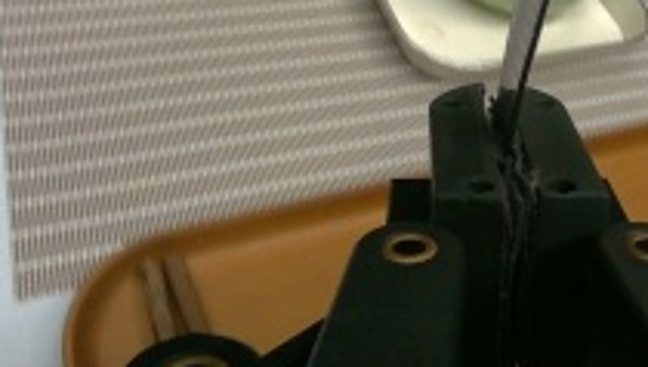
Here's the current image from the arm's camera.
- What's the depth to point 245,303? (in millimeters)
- That's 241mm.
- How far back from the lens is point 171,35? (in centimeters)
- I'd say 31cm.
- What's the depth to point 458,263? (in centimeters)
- Around 7cm.
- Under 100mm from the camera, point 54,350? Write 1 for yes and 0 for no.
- 0
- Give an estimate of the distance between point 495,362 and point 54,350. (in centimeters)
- Best guess: 18cm.
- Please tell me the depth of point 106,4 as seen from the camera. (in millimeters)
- It's 319mm away.
